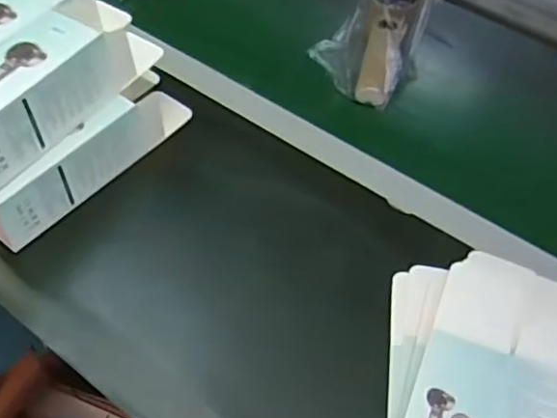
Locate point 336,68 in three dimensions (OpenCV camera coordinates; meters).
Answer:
(0.060, -0.148, 0.676)

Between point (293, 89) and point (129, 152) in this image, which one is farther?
point (293, 89)

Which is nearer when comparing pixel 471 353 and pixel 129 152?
pixel 471 353

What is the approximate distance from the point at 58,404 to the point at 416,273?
81.6 centimetres

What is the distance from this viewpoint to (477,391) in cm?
41.9

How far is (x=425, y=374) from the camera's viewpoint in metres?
0.430

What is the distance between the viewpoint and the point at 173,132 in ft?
2.000

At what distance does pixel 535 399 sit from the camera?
422mm

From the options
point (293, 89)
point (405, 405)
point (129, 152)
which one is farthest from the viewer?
point (293, 89)

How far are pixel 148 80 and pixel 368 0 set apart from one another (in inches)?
10.36

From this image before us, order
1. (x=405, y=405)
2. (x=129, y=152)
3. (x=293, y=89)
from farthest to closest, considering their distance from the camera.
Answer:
(x=293, y=89), (x=129, y=152), (x=405, y=405)

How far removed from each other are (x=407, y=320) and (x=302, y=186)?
7.02 inches

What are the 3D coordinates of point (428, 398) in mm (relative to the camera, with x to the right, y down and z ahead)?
(107, 136, 414)

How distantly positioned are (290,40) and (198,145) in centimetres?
31.6

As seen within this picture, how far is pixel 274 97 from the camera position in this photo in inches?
34.33

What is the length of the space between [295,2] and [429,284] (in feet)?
1.662

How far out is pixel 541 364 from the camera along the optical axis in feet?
1.439

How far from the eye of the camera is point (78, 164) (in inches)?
20.40

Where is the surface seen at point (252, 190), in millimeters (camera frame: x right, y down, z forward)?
(-27, -16, 592)

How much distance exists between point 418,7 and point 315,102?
0.640 ft

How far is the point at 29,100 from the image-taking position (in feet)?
1.529

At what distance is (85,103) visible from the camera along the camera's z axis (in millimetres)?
522
